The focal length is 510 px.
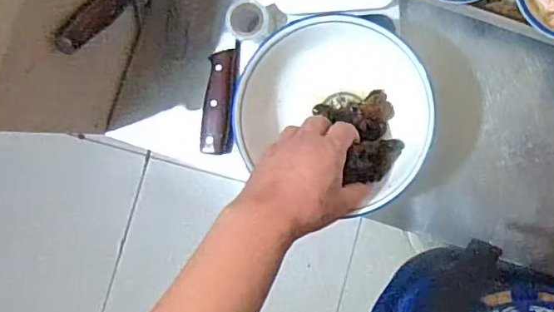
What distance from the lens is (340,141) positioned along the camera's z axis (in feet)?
1.606

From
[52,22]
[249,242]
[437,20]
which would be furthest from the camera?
[437,20]

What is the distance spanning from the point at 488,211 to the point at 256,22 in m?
0.345

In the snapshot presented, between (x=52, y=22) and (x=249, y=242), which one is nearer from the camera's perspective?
(x=249, y=242)

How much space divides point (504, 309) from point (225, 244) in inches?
8.80

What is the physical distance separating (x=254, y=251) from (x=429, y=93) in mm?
222

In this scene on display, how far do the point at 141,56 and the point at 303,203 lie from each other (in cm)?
33.0

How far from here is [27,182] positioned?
1.773 m

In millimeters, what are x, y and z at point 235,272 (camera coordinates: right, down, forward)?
(-26, 85, 410)

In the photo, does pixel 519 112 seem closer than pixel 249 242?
No

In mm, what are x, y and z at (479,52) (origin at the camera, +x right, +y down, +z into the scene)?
(239, -121, 558)

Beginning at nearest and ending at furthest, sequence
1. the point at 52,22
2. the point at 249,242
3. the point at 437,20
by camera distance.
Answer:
the point at 249,242 → the point at 52,22 → the point at 437,20

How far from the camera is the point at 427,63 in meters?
0.583

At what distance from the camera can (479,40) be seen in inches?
21.96

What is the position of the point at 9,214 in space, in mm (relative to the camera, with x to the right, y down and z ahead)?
(-780, 161, 1794)

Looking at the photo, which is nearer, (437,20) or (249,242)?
(249,242)

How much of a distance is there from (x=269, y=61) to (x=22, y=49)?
0.220m

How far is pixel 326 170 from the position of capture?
18.15 inches

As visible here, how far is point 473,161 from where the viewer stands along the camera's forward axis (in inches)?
22.32

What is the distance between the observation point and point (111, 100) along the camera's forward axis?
65.5 centimetres

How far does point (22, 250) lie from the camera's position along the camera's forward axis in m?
1.766

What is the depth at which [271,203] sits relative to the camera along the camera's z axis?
0.436 metres

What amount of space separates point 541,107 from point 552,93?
0.021m
